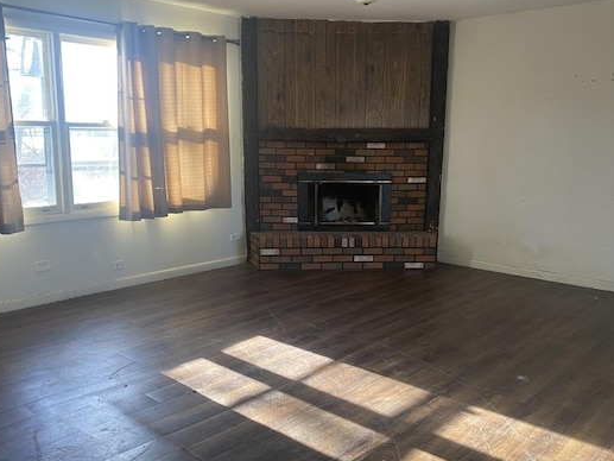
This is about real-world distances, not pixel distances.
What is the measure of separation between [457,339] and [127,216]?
2.83 metres

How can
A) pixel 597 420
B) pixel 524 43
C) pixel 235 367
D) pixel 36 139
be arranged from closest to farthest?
pixel 597 420 < pixel 235 367 < pixel 36 139 < pixel 524 43

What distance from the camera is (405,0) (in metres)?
4.54

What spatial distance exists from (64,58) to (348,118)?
2.61m

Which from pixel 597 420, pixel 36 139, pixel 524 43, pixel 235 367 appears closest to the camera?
pixel 597 420

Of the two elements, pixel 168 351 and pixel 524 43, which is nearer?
pixel 168 351

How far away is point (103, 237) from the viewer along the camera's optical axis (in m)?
4.55

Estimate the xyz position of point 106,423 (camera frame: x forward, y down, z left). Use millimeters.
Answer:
(2471, 877, 911)

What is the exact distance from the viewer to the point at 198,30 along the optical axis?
5018 millimetres

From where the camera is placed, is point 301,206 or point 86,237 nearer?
point 86,237

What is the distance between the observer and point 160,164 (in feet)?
15.4

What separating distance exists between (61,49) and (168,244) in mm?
1828

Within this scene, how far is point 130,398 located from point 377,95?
3.86m

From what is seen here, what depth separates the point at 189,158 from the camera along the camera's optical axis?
496 cm

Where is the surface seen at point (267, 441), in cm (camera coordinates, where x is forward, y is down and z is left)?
(233, 91, 17)

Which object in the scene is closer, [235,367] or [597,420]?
[597,420]

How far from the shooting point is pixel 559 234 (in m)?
4.92

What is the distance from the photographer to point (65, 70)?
4.21 metres

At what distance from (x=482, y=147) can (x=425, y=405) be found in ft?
11.2

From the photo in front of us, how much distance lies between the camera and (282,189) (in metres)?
5.57

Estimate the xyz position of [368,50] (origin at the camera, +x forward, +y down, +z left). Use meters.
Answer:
(5.37, -1.80, -0.62)

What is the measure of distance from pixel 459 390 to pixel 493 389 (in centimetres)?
19

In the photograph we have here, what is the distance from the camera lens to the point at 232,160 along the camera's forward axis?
5.43 m
